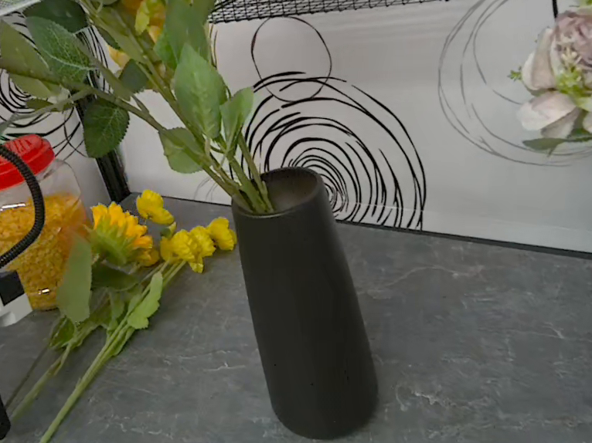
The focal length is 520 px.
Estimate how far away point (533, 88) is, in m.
0.288
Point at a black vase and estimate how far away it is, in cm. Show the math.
Location: (299, 282)
Edge pixels: (272, 171), (334, 437)
Span in pixels = √((334 − 272)² + (437 − 171)²) = 273 px
True span ≈ 21.6 cm
Distance from the camera = focal length × true span / span in pixels = 520 × 21.6 / 273 = 41.1 cm
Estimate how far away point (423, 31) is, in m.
0.589
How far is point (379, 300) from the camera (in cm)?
57.6
